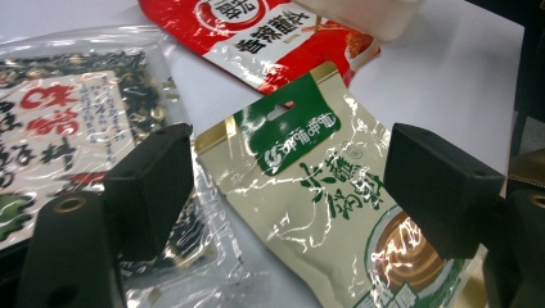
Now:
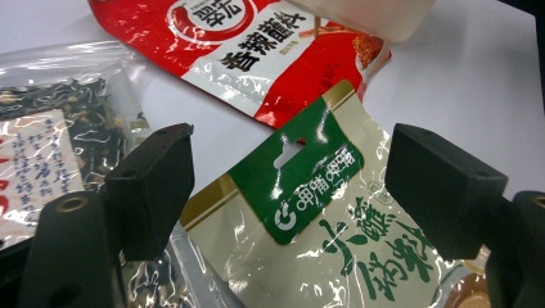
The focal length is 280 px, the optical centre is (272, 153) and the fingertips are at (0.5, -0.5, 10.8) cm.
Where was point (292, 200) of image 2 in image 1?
[279, 145]
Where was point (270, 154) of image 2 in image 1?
[264, 109]
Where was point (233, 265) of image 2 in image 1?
[230, 183]
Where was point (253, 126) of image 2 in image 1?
[256, 95]
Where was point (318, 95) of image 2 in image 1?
[306, 71]
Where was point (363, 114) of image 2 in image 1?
[344, 90]
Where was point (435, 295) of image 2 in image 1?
[381, 218]
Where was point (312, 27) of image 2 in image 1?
[314, 24]
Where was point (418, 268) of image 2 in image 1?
[371, 201]
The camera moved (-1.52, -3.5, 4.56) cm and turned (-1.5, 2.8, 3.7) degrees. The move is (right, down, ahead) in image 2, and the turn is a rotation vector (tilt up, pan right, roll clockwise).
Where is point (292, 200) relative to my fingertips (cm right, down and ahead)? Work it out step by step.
Match in image 1: (279, 145)
Lens distortion: small
With the camera's turn undone = (279, 145) rotated by (1.5, -2.8, -3.7) degrees = (265, 138)
Parallax in y = 138 − 200 = -62 px
Pixels from centre = 138 − 153 = -15 px
Depth = (focal length × move down − pixels from centre × move ahead) / parallax = (280 × (-3.5) − (-15) × 4.56) / (-62) = (-980 − (-68.4)) / (-62) = -911.6 / (-62) = 14.7 cm
Right of the camera = (x − centre x) × depth / focal length = (292 − 272) × 14.7 / 280 = 1.1 cm
Down from the camera = (y − centre y) × depth / focal length = (200 − 153) × 14.7 / 280 = 2.5 cm
From the fingertips = (right, down, depth) − fingertips = (1.1, 2.5, 14.7) − (0.5, -0.5, 10.8) = (0.6, 3.0, 3.9) cm
Would closing now pinch that exact spot? no
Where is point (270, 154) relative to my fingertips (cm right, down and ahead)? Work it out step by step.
Match in image 1: (264, 109)
Lens distortion: small
With the camera's turn undone = (264, 109) rotated by (1.5, -2.8, -3.7) degrees = (247, 102)
Parallax in y = 102 − 154 = -52 px
Pixels from centre = 102 − 153 = -51 px
Depth = (focal length × move down − pixels from centre × move ahead) / parallax = (280 × (-3.5) − (-51) × 4.56) / (-52) = (-980 − (-232.56)) / (-52) = -747.44 / (-52) = 14.4 cm
Right of the camera = (x − centre x) × depth / focal length = (270 − 272) × 14.4 / 280 = -0.1 cm
Down from the camera = (y − centre y) × depth / focal length = (154 − 153) × 14.4 / 280 = 0.1 cm
From the fingertips = (right, down, depth) − fingertips = (-0.1, 0.1, 14.4) − (0.5, -0.5, 10.8) = (-0.6, 0.6, 3.6) cm
Would closing now pinch that exact spot? no
